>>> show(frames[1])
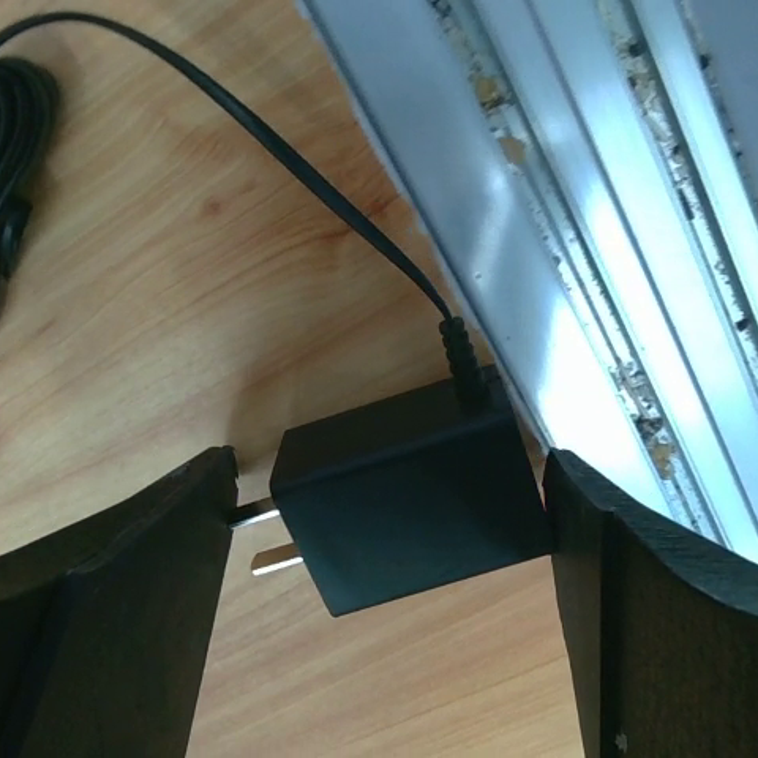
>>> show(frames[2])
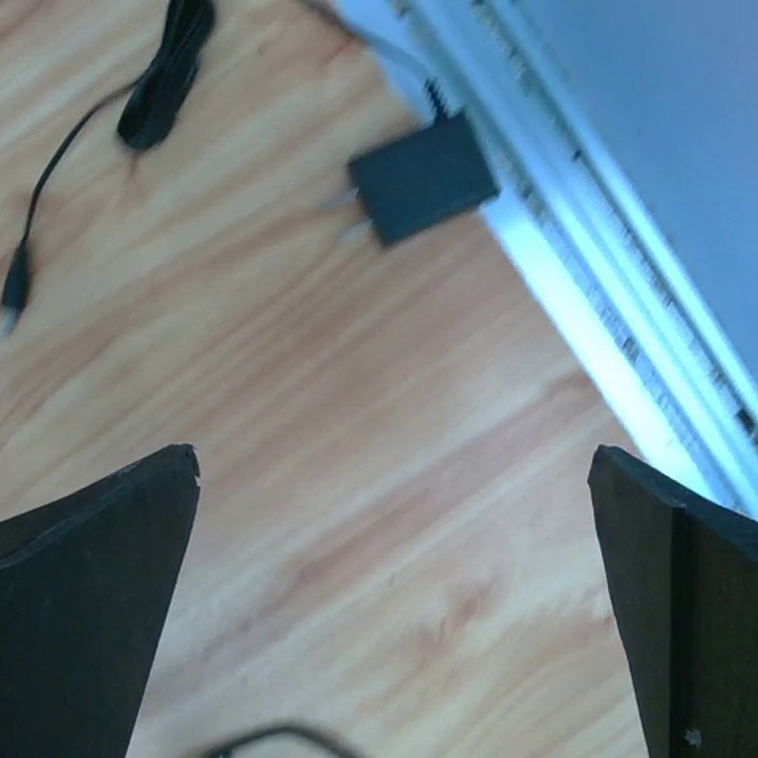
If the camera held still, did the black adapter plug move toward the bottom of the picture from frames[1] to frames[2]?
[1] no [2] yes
1

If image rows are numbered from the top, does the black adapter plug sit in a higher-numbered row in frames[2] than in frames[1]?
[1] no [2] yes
1

